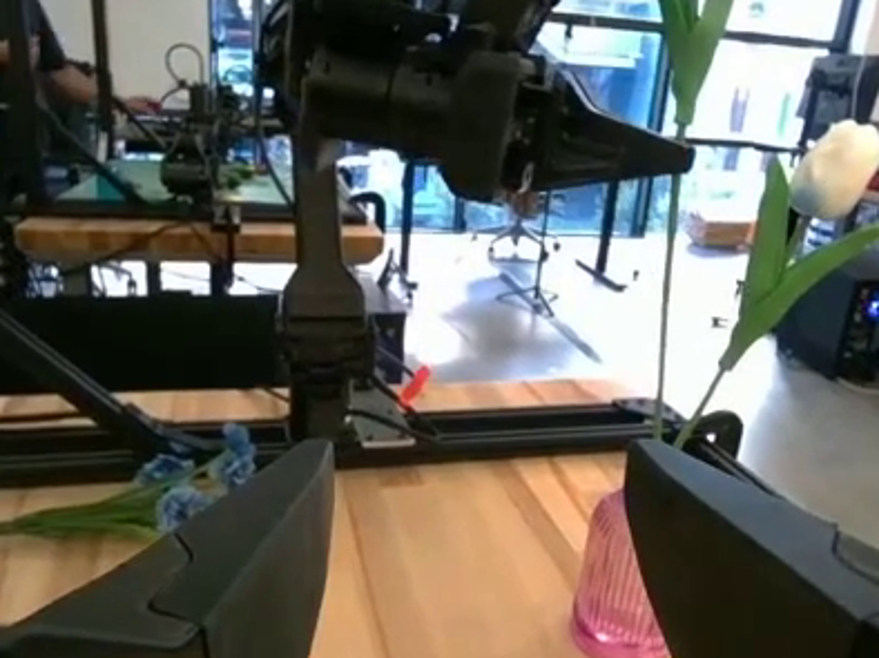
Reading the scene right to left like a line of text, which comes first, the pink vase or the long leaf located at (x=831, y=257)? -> the long leaf
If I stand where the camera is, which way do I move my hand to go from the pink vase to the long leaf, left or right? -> right
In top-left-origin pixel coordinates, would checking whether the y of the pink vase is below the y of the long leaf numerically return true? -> no
